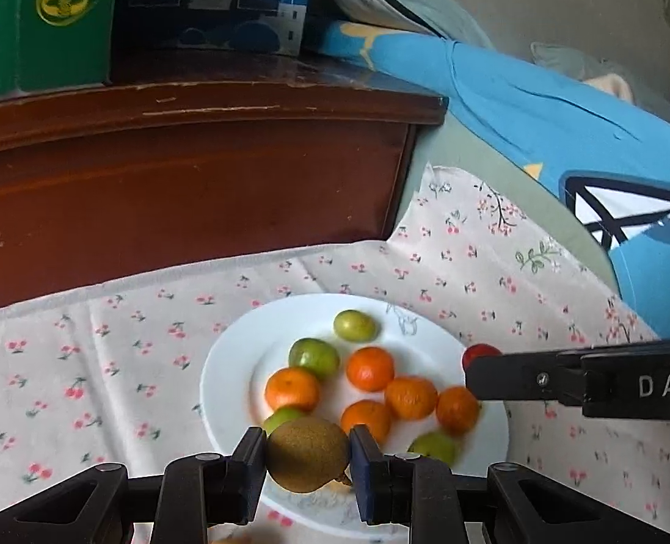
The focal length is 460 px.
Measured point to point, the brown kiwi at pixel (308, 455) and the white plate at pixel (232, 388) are 15 cm apart.
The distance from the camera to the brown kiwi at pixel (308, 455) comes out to 13 cm.
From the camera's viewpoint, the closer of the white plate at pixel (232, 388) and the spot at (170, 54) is the white plate at pixel (232, 388).
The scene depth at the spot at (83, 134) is 25 cm.
